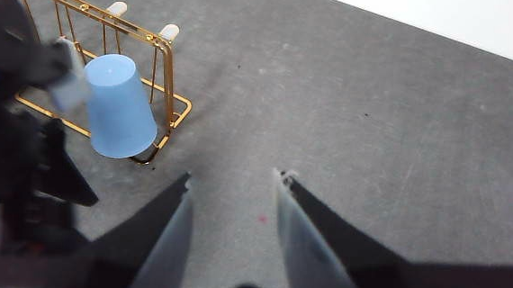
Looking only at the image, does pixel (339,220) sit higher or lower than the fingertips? In the image, pixel (339,220) appears lower than the fingertips.
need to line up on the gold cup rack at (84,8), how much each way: Correction is 18.0 cm left and 0.6 cm up.
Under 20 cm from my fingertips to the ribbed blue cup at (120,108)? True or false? false
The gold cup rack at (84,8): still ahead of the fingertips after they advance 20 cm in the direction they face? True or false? true
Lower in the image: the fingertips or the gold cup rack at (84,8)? In the image, the fingertips appear lower than the gold cup rack at (84,8).
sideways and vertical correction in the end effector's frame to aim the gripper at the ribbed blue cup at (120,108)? You'd move 13.4 cm left and 9.5 cm down.
